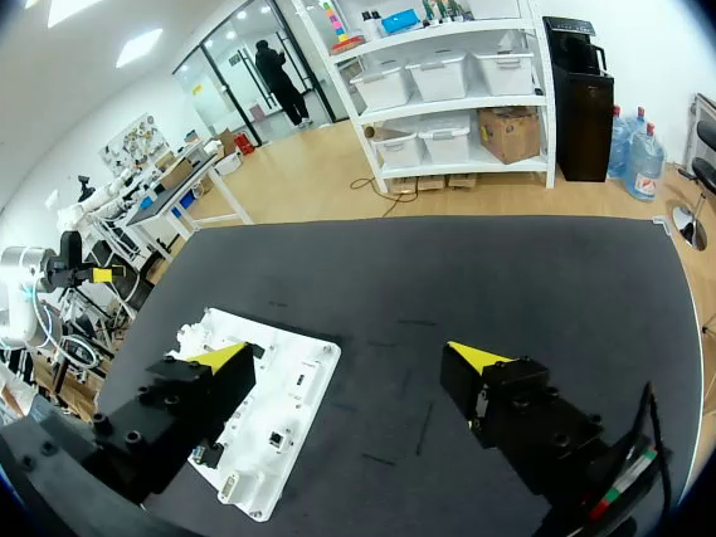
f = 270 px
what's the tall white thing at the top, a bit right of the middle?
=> it's a white shelving unit with bins and boxes on it.
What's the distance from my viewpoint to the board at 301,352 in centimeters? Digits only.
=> 32.1
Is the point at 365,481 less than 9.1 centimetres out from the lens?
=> nope
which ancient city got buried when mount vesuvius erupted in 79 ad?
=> pompeii
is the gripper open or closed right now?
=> the gripper is open, with its yellow-tipped jaws spread wide apart.
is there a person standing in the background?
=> yes, dressed in black
